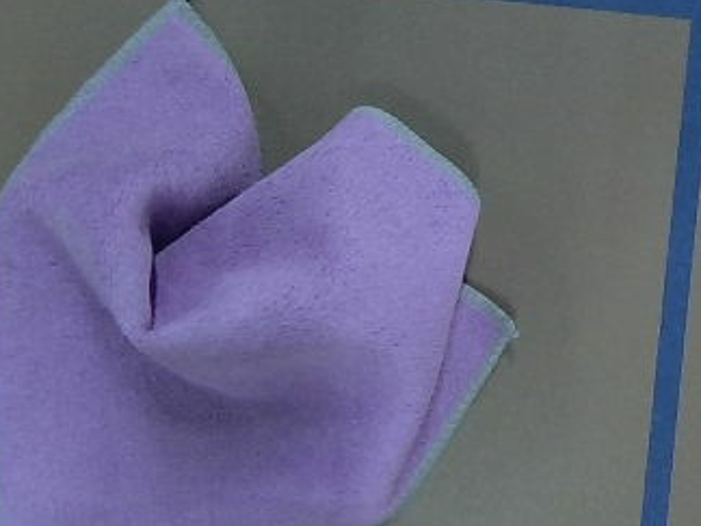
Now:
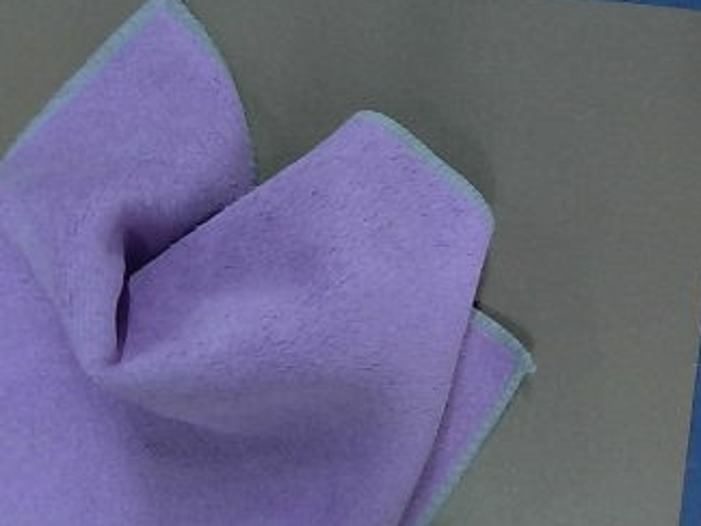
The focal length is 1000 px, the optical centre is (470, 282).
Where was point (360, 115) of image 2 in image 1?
[359, 110]
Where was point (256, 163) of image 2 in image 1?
[262, 153]
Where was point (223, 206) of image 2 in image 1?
[236, 193]
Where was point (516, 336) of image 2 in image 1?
[499, 306]
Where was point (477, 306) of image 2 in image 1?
[465, 279]
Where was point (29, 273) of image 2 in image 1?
[56, 256]
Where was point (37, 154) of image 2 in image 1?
[63, 148]
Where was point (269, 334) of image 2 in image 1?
[288, 302]
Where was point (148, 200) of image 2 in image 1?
[173, 185]
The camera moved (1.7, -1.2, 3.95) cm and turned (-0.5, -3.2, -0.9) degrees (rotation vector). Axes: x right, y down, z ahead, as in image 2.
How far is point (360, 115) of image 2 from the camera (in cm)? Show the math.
Same point in image 1: (359, 110)
Lens distortion: small
With the camera's turn undone = (359, 110) rotated by (0.5, 3.2, 0.9) degrees = (418, 101)
Parallax in x = 418 − 360 = 58 px
Pixels from centre = 418 − 470 = -52 px
Depth = (focal length × move right − pixels from centre × move ahead) ÷ parallax = (1000 × 1.7 − (-52) × 3.95) ÷ 58 = (1700 − (-205.4)) ÷ 58 = 1905.4 ÷ 58 = 32.9 cm
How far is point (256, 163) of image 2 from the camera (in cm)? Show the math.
Same point in image 1: (262, 153)
Lens distortion: small
With the camera's turn undone = (262, 153) rotated by (0.5, 3.2, 0.9) degrees = (322, 143)
Parallax in x = 322 − 256 = 66 px
Pixels from centre = 322 − 470 = -148 px
Depth = (focal length × move right − pixels from centre × move ahead) ÷ parallax = (1000 × 1.7 − (-148) × 3.95) ÷ 66 = (1700 − (-584.6)) ÷ 66 = 2284.6 ÷ 66 = 34.6 cm
